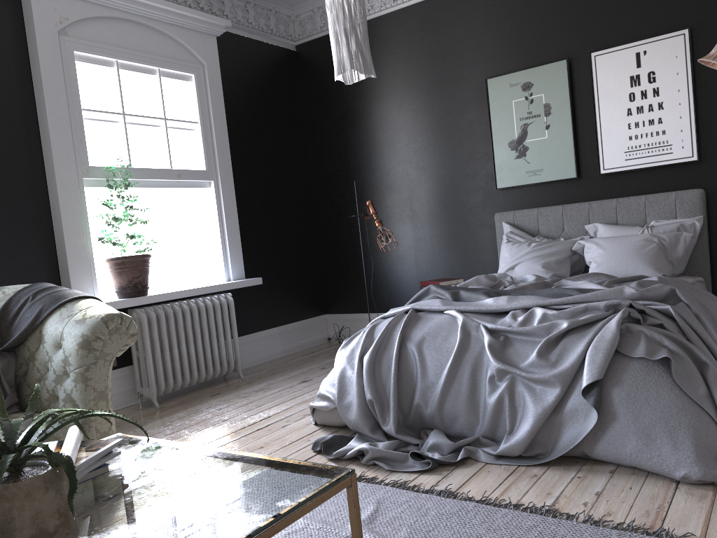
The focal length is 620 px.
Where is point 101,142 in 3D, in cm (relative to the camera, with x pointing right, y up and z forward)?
(-211, 114, 509)

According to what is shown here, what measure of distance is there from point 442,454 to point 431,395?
0.34m

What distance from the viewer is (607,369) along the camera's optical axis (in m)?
2.98

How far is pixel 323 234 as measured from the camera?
7.40 metres

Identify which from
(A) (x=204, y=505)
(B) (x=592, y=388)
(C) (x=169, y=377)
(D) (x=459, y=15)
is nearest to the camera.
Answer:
(A) (x=204, y=505)

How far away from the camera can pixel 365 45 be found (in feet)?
8.38

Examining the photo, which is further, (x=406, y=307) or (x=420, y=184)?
(x=420, y=184)

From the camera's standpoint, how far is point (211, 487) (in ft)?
5.52

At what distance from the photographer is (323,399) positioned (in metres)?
3.92

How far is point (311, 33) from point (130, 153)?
2.88 meters

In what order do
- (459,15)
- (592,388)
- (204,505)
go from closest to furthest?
(204,505)
(592,388)
(459,15)

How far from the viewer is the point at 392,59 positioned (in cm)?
660

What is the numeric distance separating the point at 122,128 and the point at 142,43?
0.83m

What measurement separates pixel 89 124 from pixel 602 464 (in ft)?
14.6

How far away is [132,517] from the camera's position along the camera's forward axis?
1.54m

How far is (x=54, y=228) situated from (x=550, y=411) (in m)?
3.87

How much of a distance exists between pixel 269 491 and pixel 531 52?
17.3 ft

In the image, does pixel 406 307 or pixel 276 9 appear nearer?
pixel 406 307

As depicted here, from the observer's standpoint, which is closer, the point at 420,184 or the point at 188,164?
the point at 188,164

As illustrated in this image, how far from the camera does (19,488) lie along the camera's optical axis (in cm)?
131

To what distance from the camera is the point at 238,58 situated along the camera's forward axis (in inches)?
257

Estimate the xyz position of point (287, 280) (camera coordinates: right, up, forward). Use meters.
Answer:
(-0.80, 0.01, 6.99)

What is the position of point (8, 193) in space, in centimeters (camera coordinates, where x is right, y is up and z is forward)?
(-256, 64, 455)
